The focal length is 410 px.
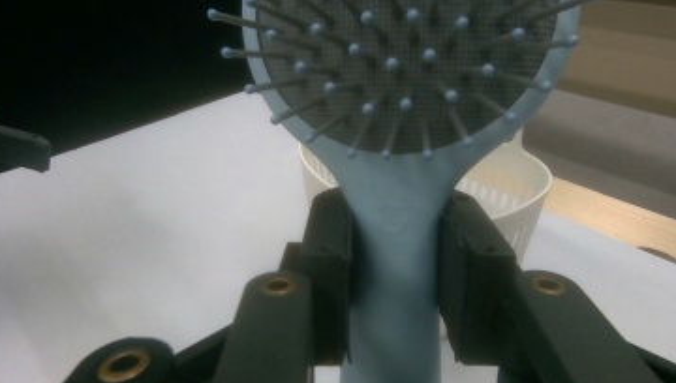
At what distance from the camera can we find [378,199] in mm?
87

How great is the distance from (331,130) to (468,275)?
0.130 feet

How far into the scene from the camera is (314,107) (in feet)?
0.280

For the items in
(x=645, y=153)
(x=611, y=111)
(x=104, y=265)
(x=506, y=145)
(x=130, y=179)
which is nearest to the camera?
(x=506, y=145)

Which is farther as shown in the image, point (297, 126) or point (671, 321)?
point (671, 321)

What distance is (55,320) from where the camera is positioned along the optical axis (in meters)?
0.289

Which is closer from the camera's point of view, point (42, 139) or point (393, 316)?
point (393, 316)

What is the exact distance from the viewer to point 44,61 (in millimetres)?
590

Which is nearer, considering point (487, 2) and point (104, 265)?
point (487, 2)

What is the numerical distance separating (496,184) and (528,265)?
0.085 meters

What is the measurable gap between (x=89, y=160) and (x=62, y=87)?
23.1 cm

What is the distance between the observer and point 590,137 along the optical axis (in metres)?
1.938

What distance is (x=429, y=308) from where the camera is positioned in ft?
0.294

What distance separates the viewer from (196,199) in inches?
15.95

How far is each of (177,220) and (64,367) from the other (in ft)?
0.483

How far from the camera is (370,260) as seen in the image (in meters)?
0.089

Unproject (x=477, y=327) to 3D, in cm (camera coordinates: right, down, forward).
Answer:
(2.6, 2.5, 7.5)

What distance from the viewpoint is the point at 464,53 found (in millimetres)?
77

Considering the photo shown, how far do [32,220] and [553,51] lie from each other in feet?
1.467

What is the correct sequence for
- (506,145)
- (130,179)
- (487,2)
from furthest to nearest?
(130,179), (506,145), (487,2)

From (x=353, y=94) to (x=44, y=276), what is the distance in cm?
34.5

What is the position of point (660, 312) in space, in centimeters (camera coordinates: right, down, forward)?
(22.6, 8.5, 27.5)

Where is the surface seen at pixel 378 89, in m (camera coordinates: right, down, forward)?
(0.008, -0.020, 0.081)
